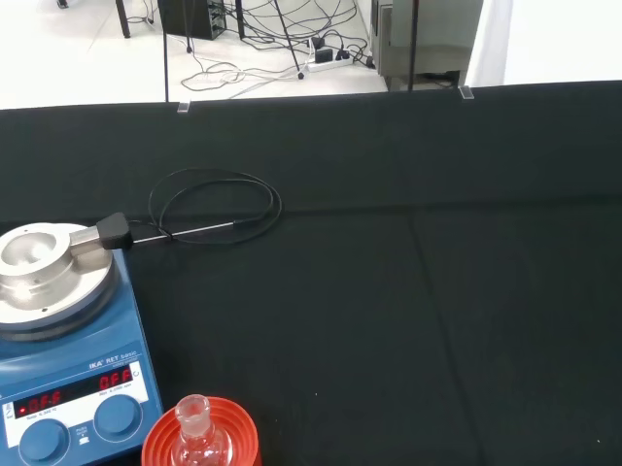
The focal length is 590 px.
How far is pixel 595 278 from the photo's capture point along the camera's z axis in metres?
0.70

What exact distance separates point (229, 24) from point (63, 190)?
2.54 m

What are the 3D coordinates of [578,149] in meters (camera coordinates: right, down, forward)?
(0.403, -0.130, 0.911)

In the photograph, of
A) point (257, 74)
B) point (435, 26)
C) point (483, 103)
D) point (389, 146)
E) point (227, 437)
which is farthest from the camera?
point (257, 74)

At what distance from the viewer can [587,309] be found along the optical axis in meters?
0.66

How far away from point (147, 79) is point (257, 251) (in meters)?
2.19

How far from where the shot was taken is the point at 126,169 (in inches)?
34.91

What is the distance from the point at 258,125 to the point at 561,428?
0.64 m

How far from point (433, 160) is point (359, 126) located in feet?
0.49

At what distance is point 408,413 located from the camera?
1.857ft

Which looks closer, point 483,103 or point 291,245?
point 291,245

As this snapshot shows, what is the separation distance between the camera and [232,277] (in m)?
0.71

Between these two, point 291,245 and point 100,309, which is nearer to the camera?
point 100,309

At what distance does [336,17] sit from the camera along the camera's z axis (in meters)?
3.18

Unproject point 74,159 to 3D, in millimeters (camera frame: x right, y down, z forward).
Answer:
(-363, -113, 907)

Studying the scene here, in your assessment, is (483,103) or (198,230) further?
(483,103)

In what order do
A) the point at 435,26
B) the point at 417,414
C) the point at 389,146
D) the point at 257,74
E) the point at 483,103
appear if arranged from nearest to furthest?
the point at 417,414
the point at 389,146
the point at 483,103
the point at 435,26
the point at 257,74

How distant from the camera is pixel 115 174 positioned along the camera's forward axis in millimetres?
876

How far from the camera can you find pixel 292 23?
314.2cm

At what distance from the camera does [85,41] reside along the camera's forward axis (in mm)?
3006

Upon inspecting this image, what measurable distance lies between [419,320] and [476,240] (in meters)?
0.16

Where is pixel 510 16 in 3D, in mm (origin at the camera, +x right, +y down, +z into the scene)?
(597, -663, 1818)

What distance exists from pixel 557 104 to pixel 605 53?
82.1cm
